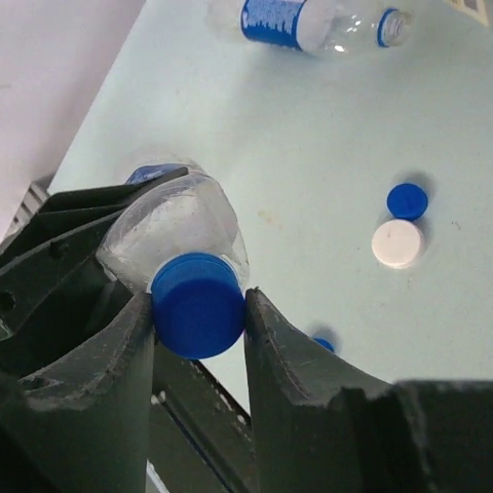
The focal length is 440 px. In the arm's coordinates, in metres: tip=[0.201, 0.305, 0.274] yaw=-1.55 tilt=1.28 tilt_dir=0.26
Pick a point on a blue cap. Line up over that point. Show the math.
Blue cap: at (199, 305)
Spot straight below the gripper: (413, 347)
Error right in the picture: about 0.010 m, ignoring height (the point only appears left of the landing spot because of the viewpoint)
Error up in the picture: about -0.004 m
Picture right, in the arm's axes = (cos(yaw), sin(yaw)) = (cos(-1.55), sin(-1.55)) = (0.021, -1.000)
Picture up, in the arm's axes = (-sin(yaw), cos(yaw)) = (1.000, 0.021)
Move = error right * picture right + error up * picture up = 0.010 * (0.021, -1.000) + (-0.004) * (1.000, 0.021) = (-0.004, -0.010) m
Target = tip + move = (0.201, 0.305) + (-0.004, -0.010) = (0.197, 0.295) m
Length of the move = sqrt((-0.004)^2 + (-0.010)^2) = 0.011 m
Lined up before moving (within 0.02 m)? 0.011 < 0.02, so yes
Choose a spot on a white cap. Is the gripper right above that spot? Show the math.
White cap: at (399, 240)
Spot straight below the gripper: (413, 347)
Error right in the picture: about 0.004 m
Error up in the picture: about 0.084 m
Picture right, in the arm's axes = (cos(yaw), sin(yaw)) = (cos(-1.55), sin(-1.55)) = (0.021, -1.000)
Picture up, in the arm's axes = (-sin(yaw), cos(yaw)) = (1.000, 0.021)
Move = error right * picture right + error up * picture up = 0.004 * (0.021, -1.000) + 0.084 * (1.000, 0.021) = (0.084, -0.002) m
Target = tip + move = (0.201, 0.305) + (0.084, -0.002) = (0.285, 0.303) m
Length of the move = sqrt(0.084^2 + (-0.002)^2) = 0.084 m
Lined up (within 0.02 m)? 0.084 >= 0.02, so no
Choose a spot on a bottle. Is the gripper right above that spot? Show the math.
Bottle: at (327, 28)
Spot straight below the gripper: (413, 347)
Error right in the picture: about -0.022 m
Error up in the picture: about 0.288 m
Picture right, in the arm's axes = (cos(yaw), sin(yaw)) = (cos(-1.55), sin(-1.55)) = (0.021, -1.000)
Picture up, in the arm's axes = (-sin(yaw), cos(yaw)) = (1.000, 0.021)
Move = error right * picture right + error up * picture up = -0.022 * (0.021, -1.000) + 0.288 * (1.000, 0.021) = (0.288, 0.028) m
Target = tip + move = (0.201, 0.305) + (0.288, 0.028) = (0.489, 0.333) m
Length of the move = sqrt(0.288^2 + 0.028^2) = 0.289 m
Lined up (within 0.02 m)? 0.289 >= 0.02, so no
